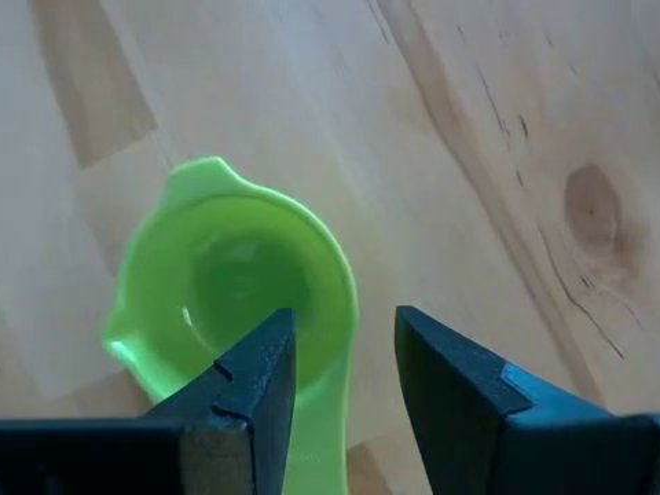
Estimate how far from the lens the bowl at (x=233, y=281) is. (Unit: millimeters) 142 millimeters
From the viewpoint of this shot, is the spot at pixel (x=384, y=476) under 90 millimeters away? Write 1 for yes and 0 for no. 0
distance from camera to the spot at pixel (x=480, y=173) in millimeters? 147 millimeters
At what distance from the camera does the spot at pixel (x=95, y=242) appear in millimeters? 153 millimeters
Using depth, how far is the spot at pixel (x=50, y=274) from the bowl at (x=233, y=281) in millimeters? 70 millimeters
Can you tell how far the spot at pixel (x=57, y=396) is from the camera in millimeters? 155 millimeters
Tell me how far into the scene the spot at pixel (x=319, y=205) sits, measured from the camera. (Unit: millimeters) 149 millimeters
